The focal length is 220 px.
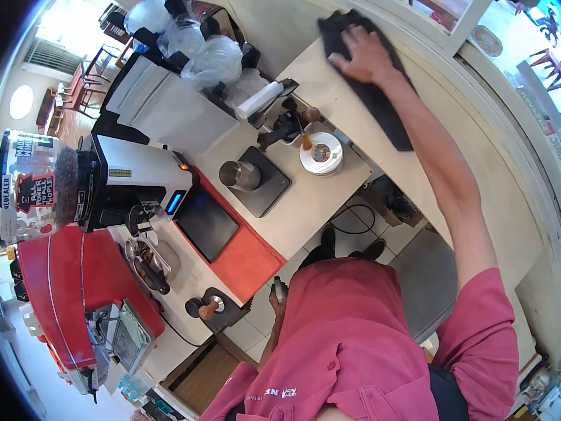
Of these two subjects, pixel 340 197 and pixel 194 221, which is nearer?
pixel 340 197

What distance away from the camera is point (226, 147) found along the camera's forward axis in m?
0.566

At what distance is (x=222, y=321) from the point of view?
637mm

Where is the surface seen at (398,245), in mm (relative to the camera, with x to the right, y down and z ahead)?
(785, 236, 1291)

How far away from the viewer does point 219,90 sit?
16.16 inches

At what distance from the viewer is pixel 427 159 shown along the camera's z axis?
262 mm

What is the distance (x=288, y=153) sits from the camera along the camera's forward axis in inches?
21.11

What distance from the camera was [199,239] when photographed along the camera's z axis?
0.611m

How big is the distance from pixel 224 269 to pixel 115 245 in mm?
556

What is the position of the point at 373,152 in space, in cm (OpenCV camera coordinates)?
(17.7, -11.3, 38.0)

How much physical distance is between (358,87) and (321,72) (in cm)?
9.3

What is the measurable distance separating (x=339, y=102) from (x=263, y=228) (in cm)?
35.7

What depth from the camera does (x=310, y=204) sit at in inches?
21.01

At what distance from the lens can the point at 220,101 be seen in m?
0.430

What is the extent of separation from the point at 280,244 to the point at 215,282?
25.0cm

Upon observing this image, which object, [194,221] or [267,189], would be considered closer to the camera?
[267,189]

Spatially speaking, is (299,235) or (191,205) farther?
(191,205)

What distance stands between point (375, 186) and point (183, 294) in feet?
3.418

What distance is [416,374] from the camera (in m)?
0.144

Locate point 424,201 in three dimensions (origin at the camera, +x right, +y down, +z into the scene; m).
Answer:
(0.279, -0.019, 0.354)

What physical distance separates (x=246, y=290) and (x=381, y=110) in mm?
566
